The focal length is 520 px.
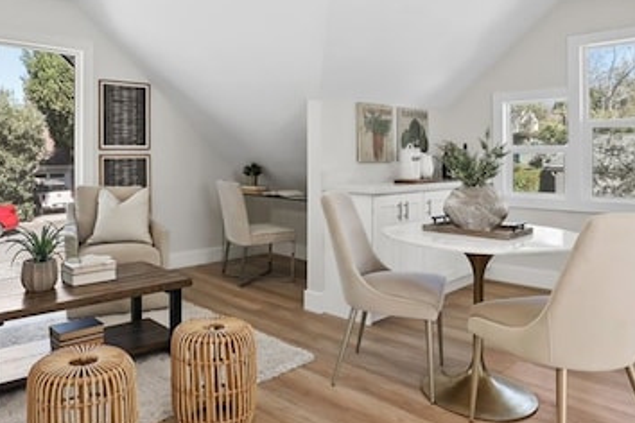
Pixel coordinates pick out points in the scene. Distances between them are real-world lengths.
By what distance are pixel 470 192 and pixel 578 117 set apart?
236 centimetres

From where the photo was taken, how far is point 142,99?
4.75 meters

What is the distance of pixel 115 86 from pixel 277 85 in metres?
1.66

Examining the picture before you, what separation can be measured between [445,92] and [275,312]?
2552 millimetres

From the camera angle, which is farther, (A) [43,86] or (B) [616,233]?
(A) [43,86]

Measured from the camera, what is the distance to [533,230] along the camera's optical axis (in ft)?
9.16

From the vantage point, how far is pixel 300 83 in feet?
12.6

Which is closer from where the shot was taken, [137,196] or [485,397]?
[485,397]

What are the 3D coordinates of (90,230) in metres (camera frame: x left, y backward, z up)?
(1.78, -3.93, -0.14)

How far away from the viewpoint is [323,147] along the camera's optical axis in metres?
3.93

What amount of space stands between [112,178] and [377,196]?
2.48 metres

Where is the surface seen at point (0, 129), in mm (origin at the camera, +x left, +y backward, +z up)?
(2722, -4161, 699)

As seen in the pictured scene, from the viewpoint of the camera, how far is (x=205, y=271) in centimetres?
505

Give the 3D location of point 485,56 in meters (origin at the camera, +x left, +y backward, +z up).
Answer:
(-1.46, -4.62, 1.38)

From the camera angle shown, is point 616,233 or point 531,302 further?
point 531,302

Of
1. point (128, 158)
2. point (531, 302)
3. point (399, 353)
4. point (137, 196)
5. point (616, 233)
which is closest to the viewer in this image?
point (616, 233)

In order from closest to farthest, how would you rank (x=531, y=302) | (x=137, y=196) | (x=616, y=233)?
(x=616, y=233), (x=531, y=302), (x=137, y=196)

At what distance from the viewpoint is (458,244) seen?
2377mm

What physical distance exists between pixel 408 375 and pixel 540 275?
230 cm

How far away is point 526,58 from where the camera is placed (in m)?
4.64

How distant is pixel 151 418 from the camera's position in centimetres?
230

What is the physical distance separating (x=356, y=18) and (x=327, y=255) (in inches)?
66.2

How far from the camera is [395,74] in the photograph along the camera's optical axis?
4164 millimetres
